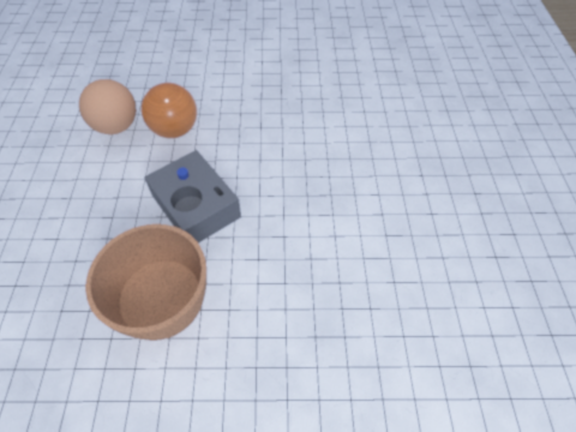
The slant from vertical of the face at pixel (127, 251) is 10°.
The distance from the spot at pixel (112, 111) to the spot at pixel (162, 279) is 213 millimeters.
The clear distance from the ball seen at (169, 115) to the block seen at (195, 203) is 43 millimeters.
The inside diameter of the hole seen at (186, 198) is 33 millimeters.
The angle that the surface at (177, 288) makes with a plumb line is 90°.
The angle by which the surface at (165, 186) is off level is 0°.
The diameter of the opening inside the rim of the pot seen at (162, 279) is 97 millimeters.
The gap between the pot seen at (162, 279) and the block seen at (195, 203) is 9 millimeters.
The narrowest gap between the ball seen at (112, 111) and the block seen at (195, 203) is 94 millimeters.
